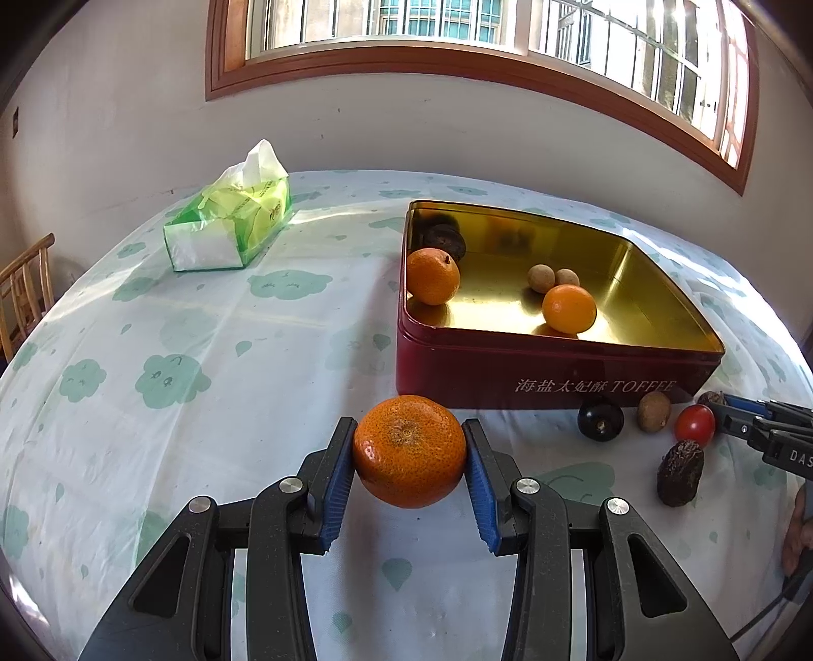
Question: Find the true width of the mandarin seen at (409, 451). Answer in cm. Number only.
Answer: 3.8

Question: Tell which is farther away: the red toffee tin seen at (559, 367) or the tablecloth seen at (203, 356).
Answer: tablecloth

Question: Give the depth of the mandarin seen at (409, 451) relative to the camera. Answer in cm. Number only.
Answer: 9.4

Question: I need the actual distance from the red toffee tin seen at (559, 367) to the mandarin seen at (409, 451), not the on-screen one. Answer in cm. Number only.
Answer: 8.7

